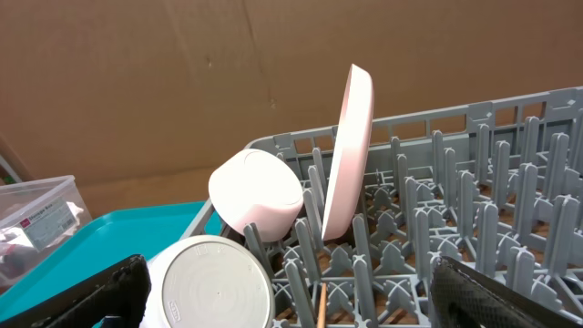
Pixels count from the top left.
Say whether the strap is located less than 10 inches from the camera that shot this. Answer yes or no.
no strap in this image

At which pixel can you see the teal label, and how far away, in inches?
no teal label visible

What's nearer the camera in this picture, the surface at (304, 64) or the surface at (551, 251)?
surface at (551, 251)

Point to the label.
(41, 217)

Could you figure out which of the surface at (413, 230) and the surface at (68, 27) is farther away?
surface at (68, 27)

